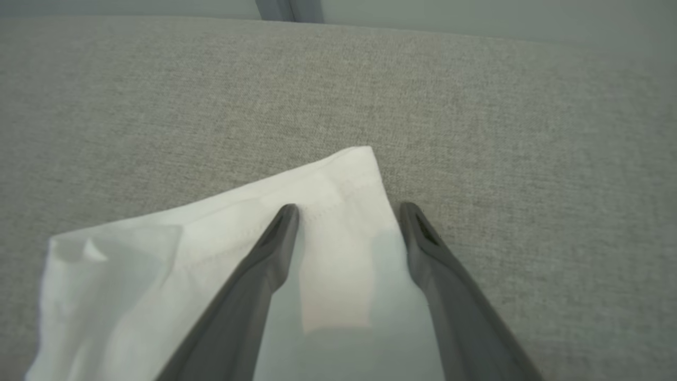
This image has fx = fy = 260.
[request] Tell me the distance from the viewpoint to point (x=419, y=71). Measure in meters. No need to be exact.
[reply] About 0.14m.
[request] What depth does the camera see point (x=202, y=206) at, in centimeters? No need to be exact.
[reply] About 12cm.
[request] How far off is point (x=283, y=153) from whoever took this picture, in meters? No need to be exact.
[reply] About 0.13m.
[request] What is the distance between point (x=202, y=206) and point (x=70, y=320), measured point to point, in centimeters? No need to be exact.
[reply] About 7cm.
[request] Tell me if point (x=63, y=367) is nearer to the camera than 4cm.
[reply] No.
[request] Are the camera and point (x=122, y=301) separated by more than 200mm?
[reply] No.
